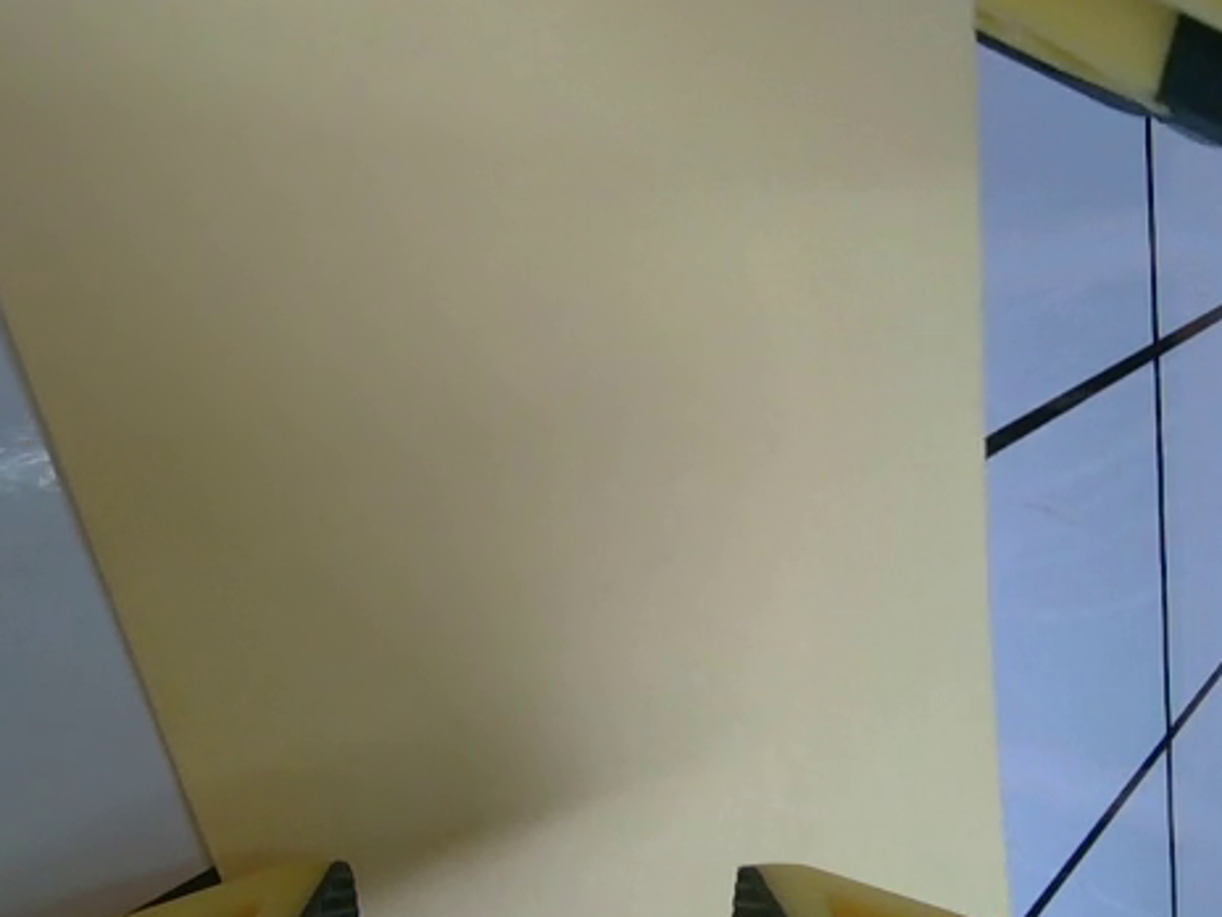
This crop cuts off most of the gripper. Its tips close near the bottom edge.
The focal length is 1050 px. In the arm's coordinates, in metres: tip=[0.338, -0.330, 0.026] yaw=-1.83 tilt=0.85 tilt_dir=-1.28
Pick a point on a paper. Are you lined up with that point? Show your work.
Paper: at (485, 262)
Going straight down, the gripper lands at: (430, 860)
Error right in the image ≈ 0.006 m
Error up in the image ≈ 0.060 m
Image right, in the arm's axes = (cos(yaw), sin(yaw)) = (cos(-1.83), sin(-1.83)) = (-0.256, -0.967)
Image up, in the arm's axes = (-sin(yaw), cos(yaw)) = (0.967, -0.256)
Move = error right × image right + error up × image up = 0.006 × (-0.256, -0.967) + 0.060 × (0.967, -0.256) = (0.056, -0.021) m
Goal = tip + move = (0.338, -0.330) + (0.056, -0.021) = (0.394, -0.351) m
Distance to move = √(0.056² + (-0.021)²) = 0.060 m
Lined up (within 0.02 m)? 0.060 ≥ 0.02, so no
